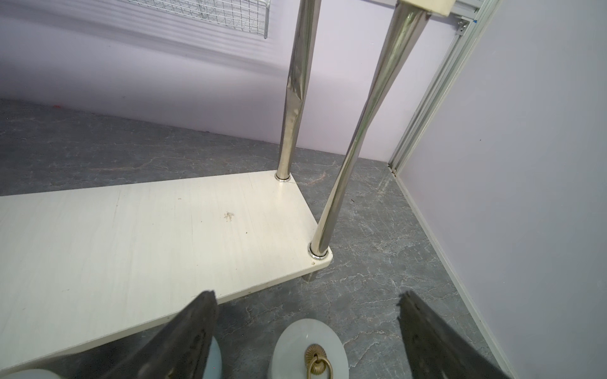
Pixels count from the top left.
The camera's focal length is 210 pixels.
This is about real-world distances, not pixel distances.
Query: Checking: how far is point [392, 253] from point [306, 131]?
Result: approximately 37.8 cm
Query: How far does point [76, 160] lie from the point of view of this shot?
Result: approximately 41.7 cm
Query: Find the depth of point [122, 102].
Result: approximately 53.0 cm
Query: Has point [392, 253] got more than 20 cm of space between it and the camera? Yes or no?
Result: yes
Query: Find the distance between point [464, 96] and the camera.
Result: approximately 49.0 cm
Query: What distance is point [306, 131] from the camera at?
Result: approximately 62.5 cm
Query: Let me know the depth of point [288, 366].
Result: approximately 19.5 cm
